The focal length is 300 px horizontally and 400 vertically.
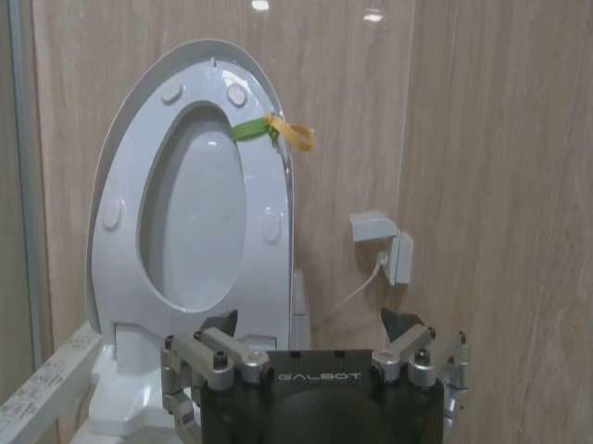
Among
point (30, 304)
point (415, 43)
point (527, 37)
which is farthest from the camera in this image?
point (30, 304)

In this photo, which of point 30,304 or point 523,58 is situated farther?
point 30,304

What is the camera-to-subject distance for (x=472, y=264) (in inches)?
21.32

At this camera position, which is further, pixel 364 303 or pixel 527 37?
pixel 364 303

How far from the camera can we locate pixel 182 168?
60.9 centimetres

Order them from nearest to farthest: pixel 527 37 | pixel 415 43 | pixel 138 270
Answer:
pixel 527 37 < pixel 138 270 < pixel 415 43

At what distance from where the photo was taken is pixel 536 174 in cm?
40.1

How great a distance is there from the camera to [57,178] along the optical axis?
2.943 ft

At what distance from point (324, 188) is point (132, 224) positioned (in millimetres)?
511

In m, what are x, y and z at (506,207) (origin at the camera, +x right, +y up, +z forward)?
(0.318, 0.023, 0.458)

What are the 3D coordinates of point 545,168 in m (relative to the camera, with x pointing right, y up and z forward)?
(0.321, 0.058, 0.388)

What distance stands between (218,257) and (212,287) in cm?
4.7

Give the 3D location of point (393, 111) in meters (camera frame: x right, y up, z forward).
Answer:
(0.265, 0.249, 0.852)

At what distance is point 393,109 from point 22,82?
1068 millimetres

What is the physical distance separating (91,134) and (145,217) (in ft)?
1.65

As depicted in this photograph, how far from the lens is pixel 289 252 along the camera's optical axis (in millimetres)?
510

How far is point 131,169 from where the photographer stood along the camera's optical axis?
0.56 meters

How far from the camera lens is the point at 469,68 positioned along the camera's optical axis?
1.896 feet

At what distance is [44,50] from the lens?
86.5 cm

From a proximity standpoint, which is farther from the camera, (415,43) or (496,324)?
(415,43)

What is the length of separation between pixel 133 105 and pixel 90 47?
44.0 cm

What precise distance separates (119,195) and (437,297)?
2.221 feet

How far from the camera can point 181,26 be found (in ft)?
2.79
